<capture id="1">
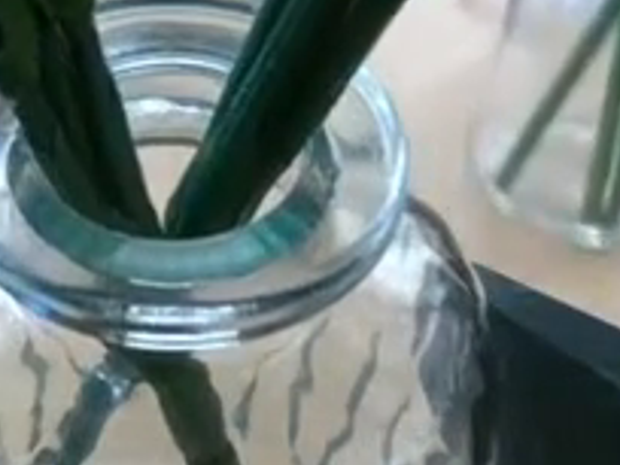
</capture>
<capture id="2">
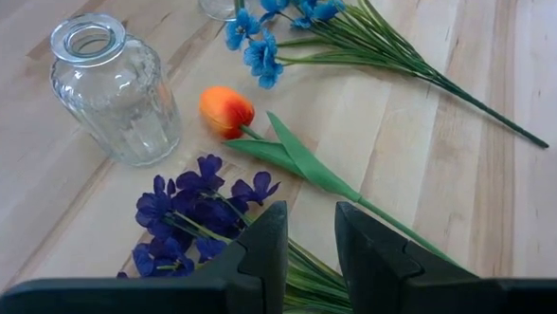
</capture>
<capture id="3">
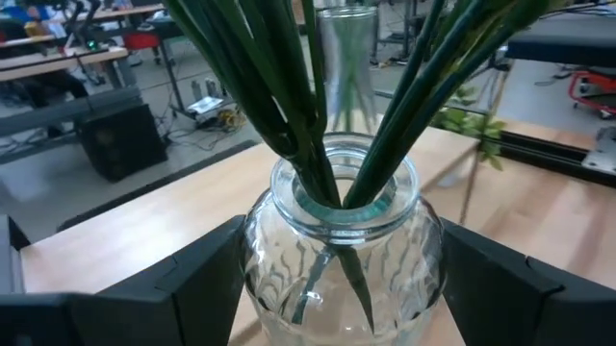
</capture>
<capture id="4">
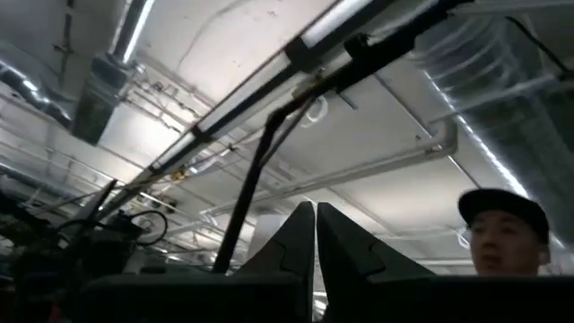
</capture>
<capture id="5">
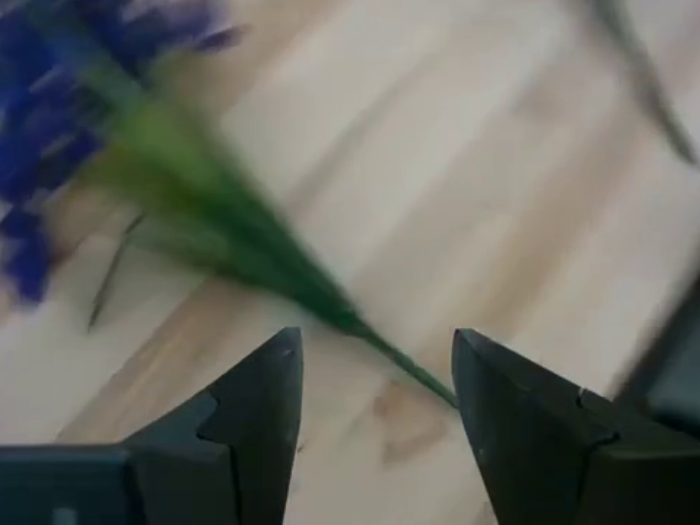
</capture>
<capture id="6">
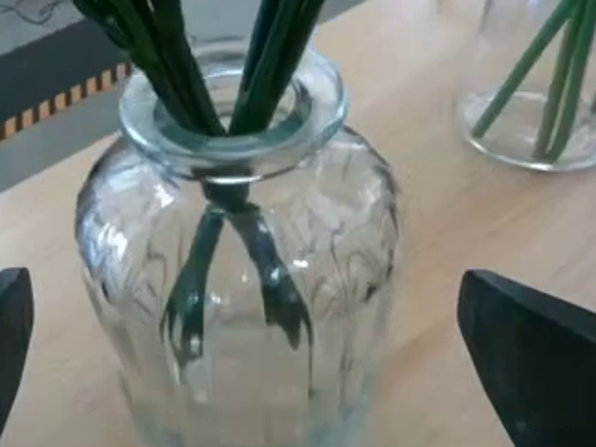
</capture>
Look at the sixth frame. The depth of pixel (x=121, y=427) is 150 mm.
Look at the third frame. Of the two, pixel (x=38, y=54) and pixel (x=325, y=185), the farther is pixel (x=38, y=54).
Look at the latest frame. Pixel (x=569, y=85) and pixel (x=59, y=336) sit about 179 mm from each other.
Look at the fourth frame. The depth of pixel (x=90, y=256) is 431 mm.
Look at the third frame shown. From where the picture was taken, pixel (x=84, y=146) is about 2098 mm away.
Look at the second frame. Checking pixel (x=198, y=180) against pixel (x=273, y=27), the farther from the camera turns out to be pixel (x=273, y=27).
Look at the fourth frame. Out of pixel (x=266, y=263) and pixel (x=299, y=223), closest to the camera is pixel (x=266, y=263).
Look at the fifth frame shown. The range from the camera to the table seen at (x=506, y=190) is 236 mm.
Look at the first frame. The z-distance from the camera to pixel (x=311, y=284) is 74 mm.
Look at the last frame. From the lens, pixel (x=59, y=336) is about 167 mm away.
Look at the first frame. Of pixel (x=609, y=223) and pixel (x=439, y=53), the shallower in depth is pixel (x=609, y=223).
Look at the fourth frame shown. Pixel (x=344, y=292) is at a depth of 71 mm.
